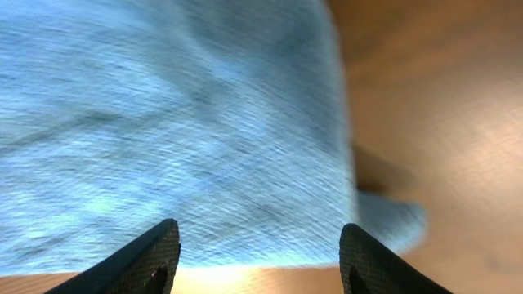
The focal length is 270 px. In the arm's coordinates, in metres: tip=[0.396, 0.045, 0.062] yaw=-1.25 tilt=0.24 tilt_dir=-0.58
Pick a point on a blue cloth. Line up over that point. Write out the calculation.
Blue cloth: at (173, 118)
Where the gripper would land: (238, 173)
Gap right in the picture ~ -0.035 m
Gap up in the picture ~ 0.035 m
Picture right, in the arm's axes = (cos(yaw), sin(yaw)) = (cos(-1.25), sin(-1.25)) = (0.315, -0.949)
Picture up, in the arm's axes = (-sin(yaw), cos(yaw)) = (0.949, 0.315)
Move = gap right * picture right + gap up * picture up = -0.035 * (0.315, -0.949) + 0.035 * (0.949, 0.315) = (0.022, 0.044) m
Goal = tip + move = (0.396, 0.045) + (0.022, 0.044) = (0.418, 0.089) m
Distance to move = sqrt(0.022**2 + 0.044**2) = 0.049 m
Already lined up (within 0.02 m)? 0.049 >= 0.02, so no
